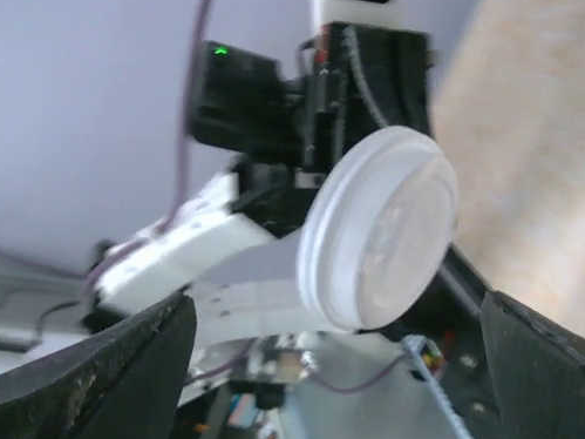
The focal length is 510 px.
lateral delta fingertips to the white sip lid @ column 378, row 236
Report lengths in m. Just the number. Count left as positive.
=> -0.014
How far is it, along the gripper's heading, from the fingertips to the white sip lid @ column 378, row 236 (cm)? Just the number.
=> 3.8
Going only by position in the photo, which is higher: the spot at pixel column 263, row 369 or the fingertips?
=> the fingertips
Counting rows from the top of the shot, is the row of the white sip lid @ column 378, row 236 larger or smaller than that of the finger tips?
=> smaller
